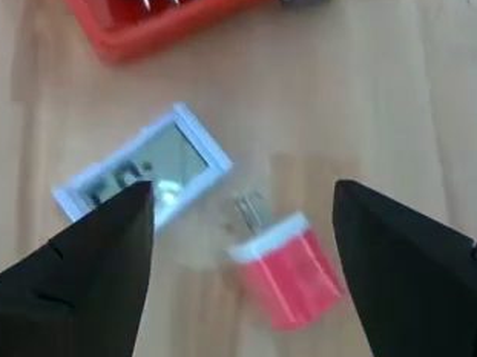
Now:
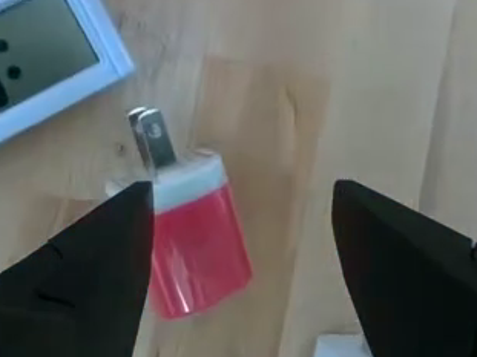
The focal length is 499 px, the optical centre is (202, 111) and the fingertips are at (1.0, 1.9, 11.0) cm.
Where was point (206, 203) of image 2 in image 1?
[294, 244]
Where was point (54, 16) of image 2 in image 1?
[175, 142]
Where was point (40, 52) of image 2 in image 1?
[171, 167]
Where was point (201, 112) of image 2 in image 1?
[278, 190]
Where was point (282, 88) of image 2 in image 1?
[329, 167]
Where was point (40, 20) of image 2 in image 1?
[168, 146]
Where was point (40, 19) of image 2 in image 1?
[167, 145]
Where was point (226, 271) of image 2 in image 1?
[318, 293]
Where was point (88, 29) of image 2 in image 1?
[198, 146]
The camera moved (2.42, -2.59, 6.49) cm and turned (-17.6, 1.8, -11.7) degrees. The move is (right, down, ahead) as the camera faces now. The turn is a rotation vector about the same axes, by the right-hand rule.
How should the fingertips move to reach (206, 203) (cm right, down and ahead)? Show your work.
Same point in image 1: (294, 244)
Lens distortion: small
With the camera's turn undone = (294, 244) rotated by (17.6, -1.8, 11.7) degrees = (262, 102)
Parallax in y = 102 - 203 = -101 px
Pixels from centre = 102 - 111 = -9 px
Depth = (focal length * move down - pixels from centre * move ahead) / parallax = (499 * (-2.59) - (-9) * 6.49) / (-101) = (-1292.41 - (-58.41)) / (-101) = -1234 / (-101) = 12.2 cm
Right of the camera = (x - centre x) * depth / focal length = (206 - 202) * 12.2 / 499 = 0.1 cm
Down from the camera = (y - centre y) * depth / focal length = (203 - 111) * 12.2 / 499 = 2.2 cm
From the fingertips = (right, down, depth) - fingertips = (0.1, 2.2, 12.2) - (1.0, 1.9, 11.0) = (-0.9, 0.3, 1.2) cm
Would closing now pinch that exact spot? maybe
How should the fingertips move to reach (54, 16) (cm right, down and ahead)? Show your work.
Same point in image 1: (175, 142)
Lens distortion: small
With the camera's turn undone = (175, 142) rotated by (17.6, -1.8, 11.7) degrees = (168, -21)
Parallax in x = 168 - 54 = 114 px
Pixels from centre = 168 - 202 = -34 px
Depth = (focal length * move right - pixels from centre * move ahead) / parallax = (499 * 2.42 - (-34) * 6.49) / 114 = (1207.58 - (-220.66)) / 114 = 1428.24 / 114 = 12.5 cm
Right of the camera = (x - centre x) * depth / focal length = (54 - 202) * 12.5 / 499 = -3.7 cm
Down from the camera = (y - centre y) * depth / focal length = (16 - 111) * 12.5 / 499 = -2.4 cm
From the fingertips = (right, down, depth) - fingertips = (-3.7, -2.4, 12.5) - (1.0, 1.9, 11.0) = (-4.7, -4.3, 1.5) cm
Would closing now pinch that exact spot? no
